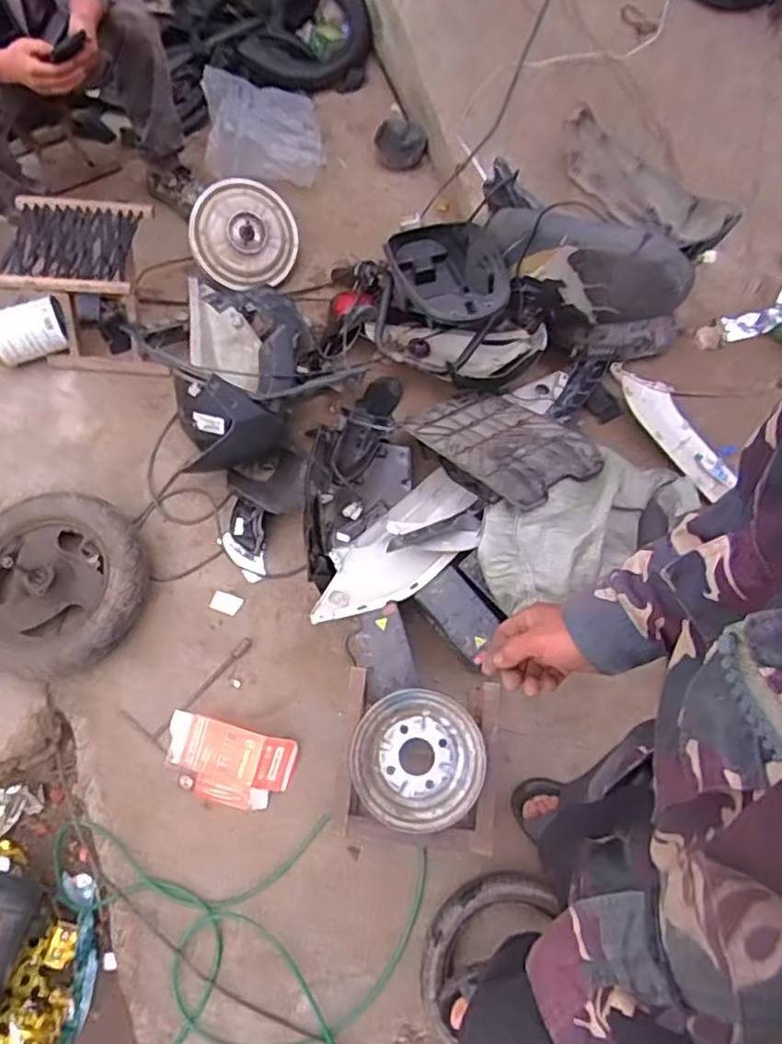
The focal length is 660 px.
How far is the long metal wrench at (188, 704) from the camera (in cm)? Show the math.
Edge pixels: (121, 716), (252, 639)
Real size across the line of sight ≈ 32.4 cm
Apparent size = sqrt((252 - 121)^2 + (716 - 639)^2) = 152 px
Depth = focal length * real size / apparent size = 660 * 32.4 / 152 = 140.7 cm
